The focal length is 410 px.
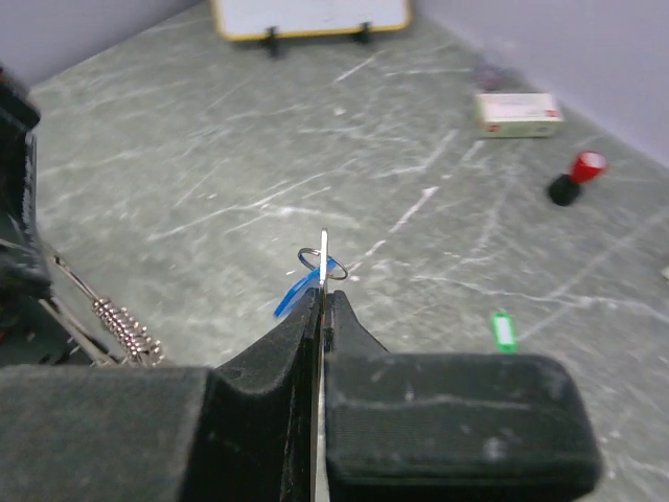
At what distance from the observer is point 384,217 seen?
52.2 centimetres

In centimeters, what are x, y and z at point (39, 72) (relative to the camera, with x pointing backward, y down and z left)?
(-57.7, -24.9, 43.0)

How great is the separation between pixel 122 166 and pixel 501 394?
0.581 m

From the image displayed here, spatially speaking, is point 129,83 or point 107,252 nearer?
point 107,252

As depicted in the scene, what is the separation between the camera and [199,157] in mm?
538

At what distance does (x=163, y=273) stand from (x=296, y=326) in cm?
40.5

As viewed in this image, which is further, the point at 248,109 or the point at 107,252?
the point at 248,109

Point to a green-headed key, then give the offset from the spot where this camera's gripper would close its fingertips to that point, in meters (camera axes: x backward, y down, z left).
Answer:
(503, 332), offset (-0.313, 0.078, -0.185)

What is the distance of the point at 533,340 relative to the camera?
466 mm

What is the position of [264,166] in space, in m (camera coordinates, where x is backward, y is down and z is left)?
(-0.540, -0.107, 0.102)

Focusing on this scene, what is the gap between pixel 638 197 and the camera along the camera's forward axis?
0.576 metres

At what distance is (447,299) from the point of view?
479 millimetres

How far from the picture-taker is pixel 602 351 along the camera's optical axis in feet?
1.534

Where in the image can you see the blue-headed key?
(296, 294)

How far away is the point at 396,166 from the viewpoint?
560mm

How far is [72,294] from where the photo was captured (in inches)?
17.44

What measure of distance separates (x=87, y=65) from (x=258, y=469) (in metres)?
0.718

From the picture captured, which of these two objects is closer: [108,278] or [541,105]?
[108,278]

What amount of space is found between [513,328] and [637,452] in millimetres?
168
